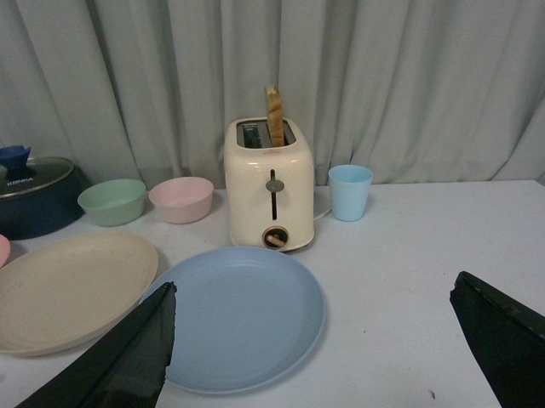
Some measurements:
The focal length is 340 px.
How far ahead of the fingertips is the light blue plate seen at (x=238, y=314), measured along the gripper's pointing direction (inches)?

approximately 9.0 in

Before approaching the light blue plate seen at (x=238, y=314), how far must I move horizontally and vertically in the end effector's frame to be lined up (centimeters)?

left by 5.2 cm and down by 26.2 cm

